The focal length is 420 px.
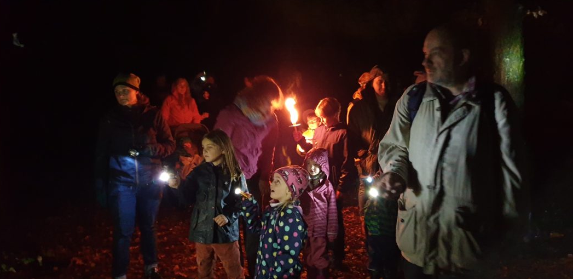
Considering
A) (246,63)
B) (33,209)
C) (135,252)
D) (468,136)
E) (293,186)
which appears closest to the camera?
(468,136)

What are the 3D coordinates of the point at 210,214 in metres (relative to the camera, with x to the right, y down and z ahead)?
(-0.79, 0.77, 4.31)

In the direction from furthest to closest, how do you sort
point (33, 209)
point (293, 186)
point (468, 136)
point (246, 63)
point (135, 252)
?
point (246, 63), point (33, 209), point (135, 252), point (293, 186), point (468, 136)

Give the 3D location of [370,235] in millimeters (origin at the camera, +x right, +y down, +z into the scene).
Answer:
(976, 1123, 4877)

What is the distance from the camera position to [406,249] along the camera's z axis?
268cm

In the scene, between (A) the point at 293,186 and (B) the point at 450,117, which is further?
(A) the point at 293,186

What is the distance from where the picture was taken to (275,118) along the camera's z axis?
16.0ft

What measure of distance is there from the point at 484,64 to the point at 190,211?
7500 mm

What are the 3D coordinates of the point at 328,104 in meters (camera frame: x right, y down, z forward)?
(0.57, -0.48, 5.71)

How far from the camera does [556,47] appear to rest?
453 inches

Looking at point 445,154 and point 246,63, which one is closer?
point 445,154

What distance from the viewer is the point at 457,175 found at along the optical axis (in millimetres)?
2421

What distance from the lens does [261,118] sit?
464 centimetres

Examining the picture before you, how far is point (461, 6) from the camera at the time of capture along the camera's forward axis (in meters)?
9.51

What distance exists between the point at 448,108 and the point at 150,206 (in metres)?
3.60

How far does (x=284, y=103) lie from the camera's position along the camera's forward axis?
204 inches

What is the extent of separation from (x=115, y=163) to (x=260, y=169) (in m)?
1.61

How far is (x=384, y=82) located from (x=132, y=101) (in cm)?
315

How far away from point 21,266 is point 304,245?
4.35m

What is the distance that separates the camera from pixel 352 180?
5.61 m

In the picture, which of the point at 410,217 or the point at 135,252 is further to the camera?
the point at 135,252

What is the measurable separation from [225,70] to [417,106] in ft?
55.6

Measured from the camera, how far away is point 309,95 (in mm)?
16346
